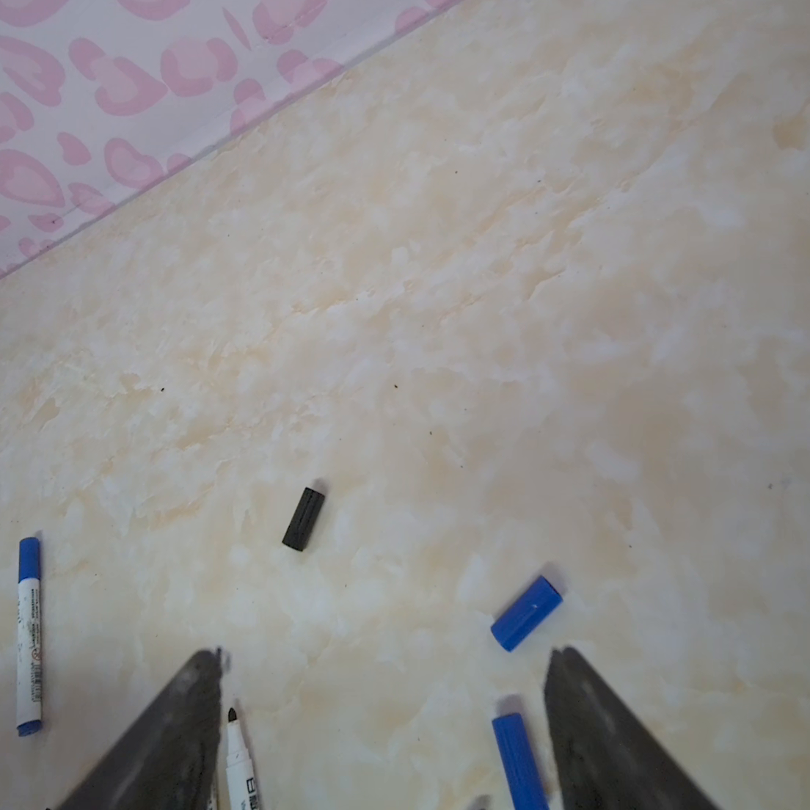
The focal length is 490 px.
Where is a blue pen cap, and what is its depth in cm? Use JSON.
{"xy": [538, 601], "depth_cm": 22.4}
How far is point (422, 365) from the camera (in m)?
0.308
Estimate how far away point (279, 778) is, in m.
0.260
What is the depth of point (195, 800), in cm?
8.1
